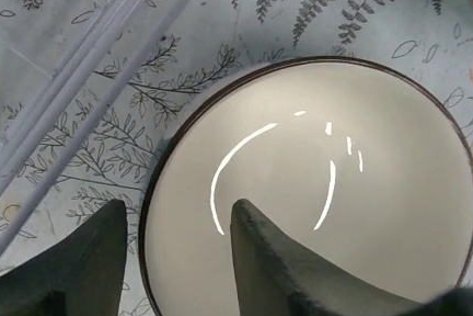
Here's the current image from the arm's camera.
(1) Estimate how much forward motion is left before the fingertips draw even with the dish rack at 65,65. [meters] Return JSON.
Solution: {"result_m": 0.069}
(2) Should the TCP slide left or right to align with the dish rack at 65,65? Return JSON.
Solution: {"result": "left"}
